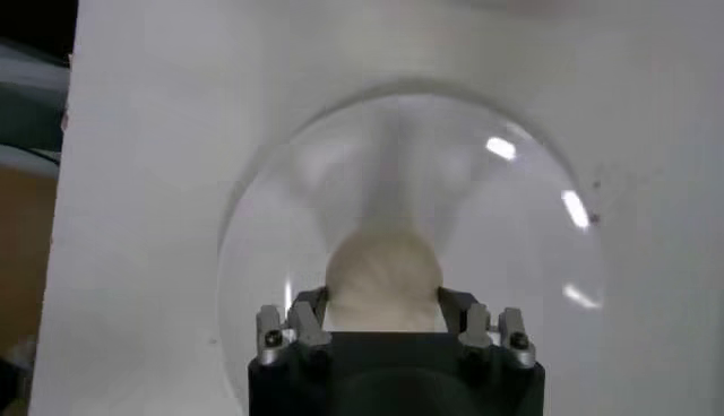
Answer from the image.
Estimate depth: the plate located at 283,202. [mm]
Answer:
About 286 millimeters from the camera.
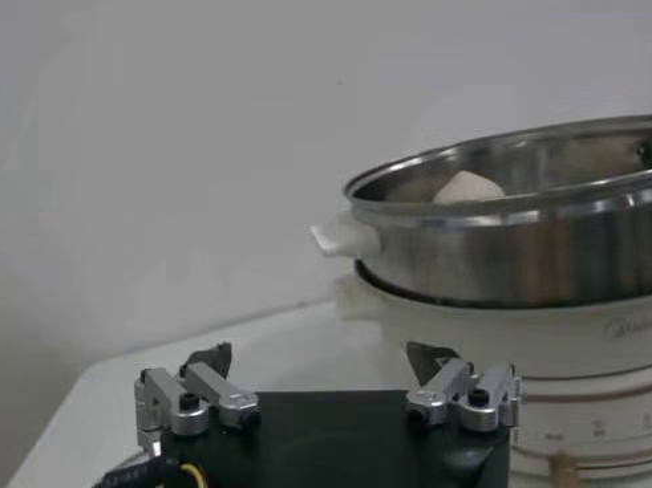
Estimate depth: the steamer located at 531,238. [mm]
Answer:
About 260 millimeters from the camera.
